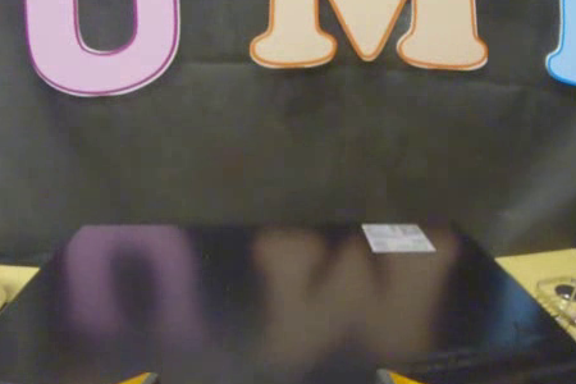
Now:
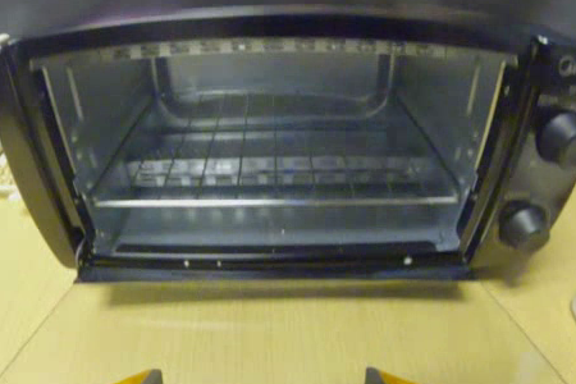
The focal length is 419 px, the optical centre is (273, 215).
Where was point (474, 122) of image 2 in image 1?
out of view
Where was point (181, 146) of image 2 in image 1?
out of view
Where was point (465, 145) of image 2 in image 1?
out of view
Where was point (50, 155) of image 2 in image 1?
out of view
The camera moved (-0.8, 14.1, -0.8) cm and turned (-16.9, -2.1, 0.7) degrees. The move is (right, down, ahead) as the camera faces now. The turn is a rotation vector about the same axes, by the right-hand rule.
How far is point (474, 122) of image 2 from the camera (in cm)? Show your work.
Same point in image 1: out of view, so can't triangulate
Estimated depth ≈ 20.0 cm
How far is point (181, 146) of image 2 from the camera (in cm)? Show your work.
Same point in image 1: out of view, so can't triangulate
Estimated depth ≈ 32.0 cm
